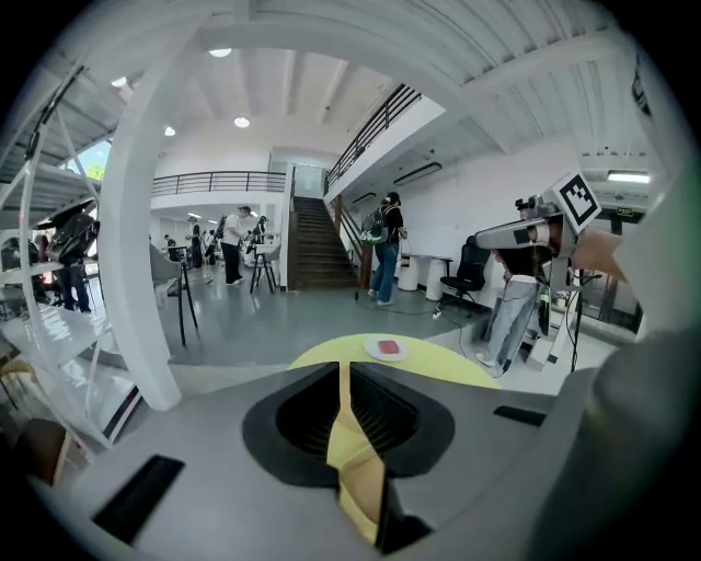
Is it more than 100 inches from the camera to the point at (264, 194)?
yes
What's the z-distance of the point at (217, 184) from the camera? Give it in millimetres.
approx. 4565 millimetres
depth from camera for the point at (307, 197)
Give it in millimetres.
approx. 5842 millimetres
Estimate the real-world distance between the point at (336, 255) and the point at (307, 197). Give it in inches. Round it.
approx. 143 inches
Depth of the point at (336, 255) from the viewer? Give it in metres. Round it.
approx. 3.70 metres
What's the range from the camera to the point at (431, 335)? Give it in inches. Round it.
approx. 58 inches
